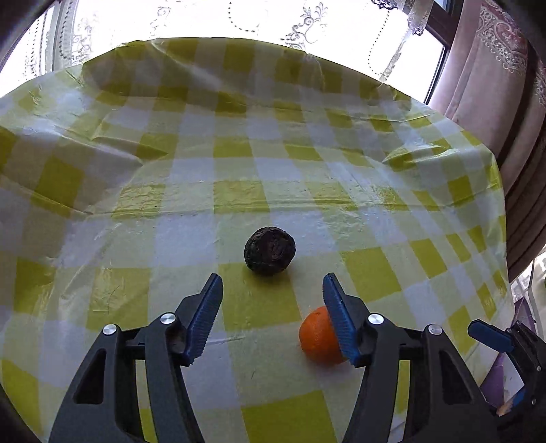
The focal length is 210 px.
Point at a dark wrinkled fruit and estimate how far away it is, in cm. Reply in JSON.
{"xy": [270, 251], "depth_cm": 15.6}
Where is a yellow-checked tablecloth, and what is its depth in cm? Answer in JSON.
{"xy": [239, 191], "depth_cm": 22.9}
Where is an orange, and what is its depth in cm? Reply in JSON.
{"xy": [317, 336], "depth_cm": 11.2}
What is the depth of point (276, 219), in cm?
21.1
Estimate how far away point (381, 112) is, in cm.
41.5
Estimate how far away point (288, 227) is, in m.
0.206
